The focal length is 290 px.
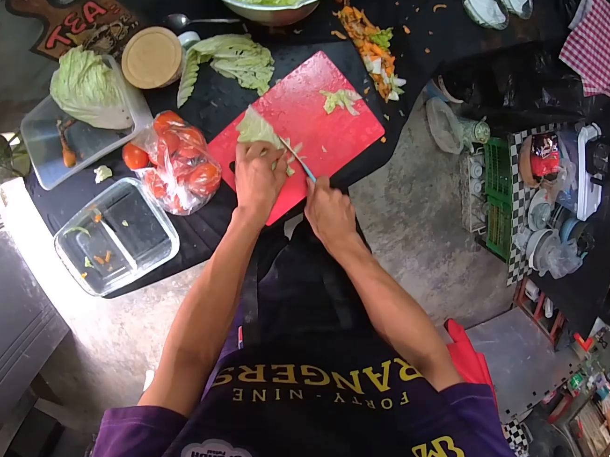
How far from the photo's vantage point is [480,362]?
1.217m

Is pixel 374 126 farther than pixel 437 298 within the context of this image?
No

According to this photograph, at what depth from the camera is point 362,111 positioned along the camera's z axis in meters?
0.465

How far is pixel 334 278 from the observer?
50.3 cm

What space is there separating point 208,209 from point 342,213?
0.240m

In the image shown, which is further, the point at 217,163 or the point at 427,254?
the point at 427,254

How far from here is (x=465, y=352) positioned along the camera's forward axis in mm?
1280

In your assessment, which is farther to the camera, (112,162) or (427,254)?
(427,254)

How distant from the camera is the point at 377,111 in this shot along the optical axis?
0.465m

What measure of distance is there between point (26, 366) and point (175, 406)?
1.464 m

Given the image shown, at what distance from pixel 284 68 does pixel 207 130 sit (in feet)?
0.559

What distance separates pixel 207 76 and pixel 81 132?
27.4 cm

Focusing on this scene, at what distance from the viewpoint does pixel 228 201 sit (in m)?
0.499

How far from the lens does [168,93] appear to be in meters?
0.406

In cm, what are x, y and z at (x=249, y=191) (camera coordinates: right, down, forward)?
(-8.1, -5.5, 41.7)

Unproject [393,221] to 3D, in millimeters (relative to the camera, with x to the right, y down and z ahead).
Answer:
(426, -32, 1331)

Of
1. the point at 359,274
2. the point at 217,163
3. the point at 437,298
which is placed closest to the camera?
the point at 359,274

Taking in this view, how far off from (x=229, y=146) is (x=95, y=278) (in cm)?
42.5

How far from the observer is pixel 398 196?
129.1cm

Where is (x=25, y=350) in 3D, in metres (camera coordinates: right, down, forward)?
(-1.394, 0.662, 0.842)

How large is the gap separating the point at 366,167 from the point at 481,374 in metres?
1.360

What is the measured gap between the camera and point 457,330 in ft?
4.740

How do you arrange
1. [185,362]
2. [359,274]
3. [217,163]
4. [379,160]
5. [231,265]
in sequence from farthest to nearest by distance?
[379,160]
[217,163]
[359,274]
[231,265]
[185,362]
